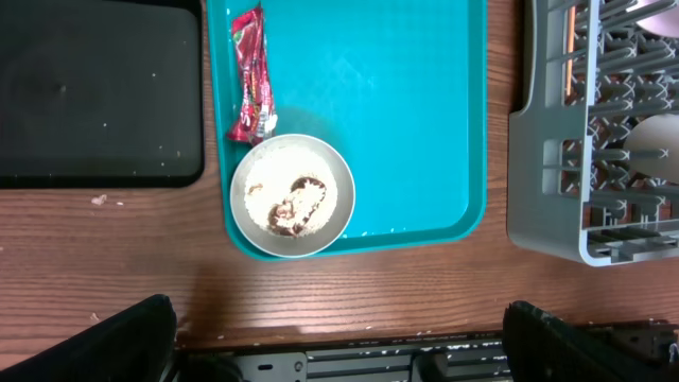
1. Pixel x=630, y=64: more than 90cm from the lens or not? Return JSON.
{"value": false}
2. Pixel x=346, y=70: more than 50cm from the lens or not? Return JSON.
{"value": false}
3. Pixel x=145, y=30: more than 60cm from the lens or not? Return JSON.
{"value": false}
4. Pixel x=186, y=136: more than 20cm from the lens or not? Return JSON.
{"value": true}
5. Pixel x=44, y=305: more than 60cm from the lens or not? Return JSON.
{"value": false}
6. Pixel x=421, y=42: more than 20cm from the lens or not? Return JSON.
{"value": true}
